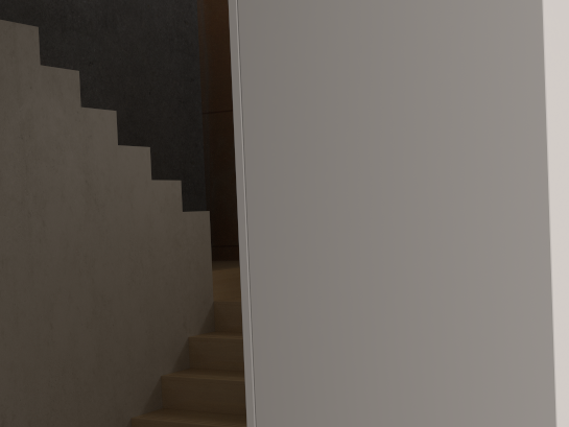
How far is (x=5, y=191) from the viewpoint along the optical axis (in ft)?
14.2

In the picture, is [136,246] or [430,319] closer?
[430,319]

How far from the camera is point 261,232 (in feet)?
5.66

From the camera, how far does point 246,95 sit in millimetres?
1735

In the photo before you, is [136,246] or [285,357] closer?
[285,357]

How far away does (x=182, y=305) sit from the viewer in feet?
17.5

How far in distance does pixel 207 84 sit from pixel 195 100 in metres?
0.15

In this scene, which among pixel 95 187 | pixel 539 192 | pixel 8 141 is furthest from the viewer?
pixel 95 187

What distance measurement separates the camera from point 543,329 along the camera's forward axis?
1435 millimetres

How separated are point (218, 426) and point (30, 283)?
1147 millimetres

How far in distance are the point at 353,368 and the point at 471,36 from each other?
1.98 ft

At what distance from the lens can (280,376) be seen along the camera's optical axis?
1.71 meters

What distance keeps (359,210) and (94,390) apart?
3.42 metres

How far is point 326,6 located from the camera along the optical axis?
5.38 feet

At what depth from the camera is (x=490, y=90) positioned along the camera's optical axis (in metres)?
1.48

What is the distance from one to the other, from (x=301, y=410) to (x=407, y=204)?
0.44 metres

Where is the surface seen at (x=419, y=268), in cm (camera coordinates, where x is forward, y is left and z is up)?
(155, -23, -9)

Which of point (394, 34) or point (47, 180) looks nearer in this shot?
point (394, 34)

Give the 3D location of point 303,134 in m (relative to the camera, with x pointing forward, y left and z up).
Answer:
(1.67, -0.03, 0.14)

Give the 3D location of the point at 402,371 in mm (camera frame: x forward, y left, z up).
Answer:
(1572, -202, -271)

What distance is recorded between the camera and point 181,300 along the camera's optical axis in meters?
5.32

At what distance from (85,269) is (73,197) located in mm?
365

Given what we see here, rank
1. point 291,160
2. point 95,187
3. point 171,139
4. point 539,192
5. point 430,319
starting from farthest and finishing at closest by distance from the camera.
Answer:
point 171,139 → point 95,187 → point 291,160 → point 430,319 → point 539,192
